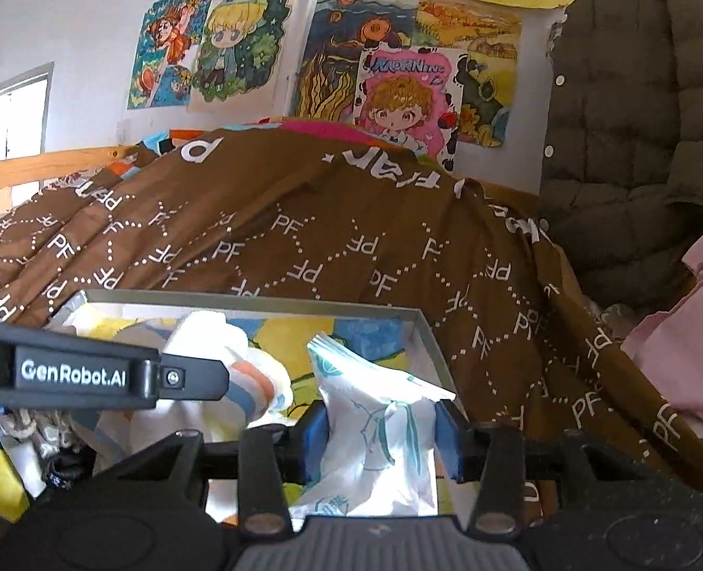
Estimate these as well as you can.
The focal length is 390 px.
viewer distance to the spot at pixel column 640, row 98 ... 0.408 meters.
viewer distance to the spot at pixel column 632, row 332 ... 0.319 meters.
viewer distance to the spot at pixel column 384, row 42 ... 0.822 meters.
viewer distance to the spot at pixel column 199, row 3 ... 0.857 meters.
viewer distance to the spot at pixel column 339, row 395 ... 0.136 meters.
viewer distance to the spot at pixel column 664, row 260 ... 0.380 meters.
